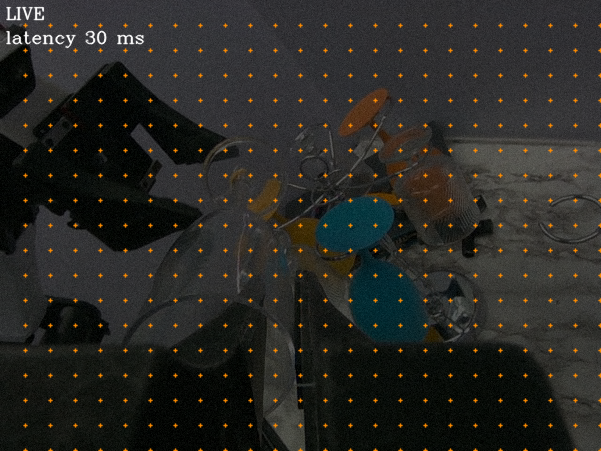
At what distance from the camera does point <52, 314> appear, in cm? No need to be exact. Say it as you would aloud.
fifty-six centimetres
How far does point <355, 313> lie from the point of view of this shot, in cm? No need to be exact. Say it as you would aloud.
thirty-nine centimetres
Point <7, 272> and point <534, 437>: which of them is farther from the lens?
point <7, 272>
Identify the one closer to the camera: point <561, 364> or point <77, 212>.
point <77, 212>
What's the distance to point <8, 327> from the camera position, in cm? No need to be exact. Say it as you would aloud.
forty-nine centimetres
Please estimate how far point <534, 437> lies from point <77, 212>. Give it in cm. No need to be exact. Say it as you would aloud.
twenty-nine centimetres
